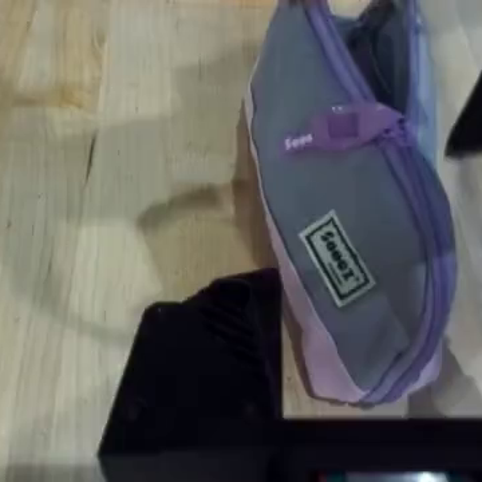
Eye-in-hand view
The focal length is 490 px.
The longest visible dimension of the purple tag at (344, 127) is 4 cm.
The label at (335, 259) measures 2 cm across.
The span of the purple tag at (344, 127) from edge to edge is 2 cm.
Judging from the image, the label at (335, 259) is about 4 cm long.
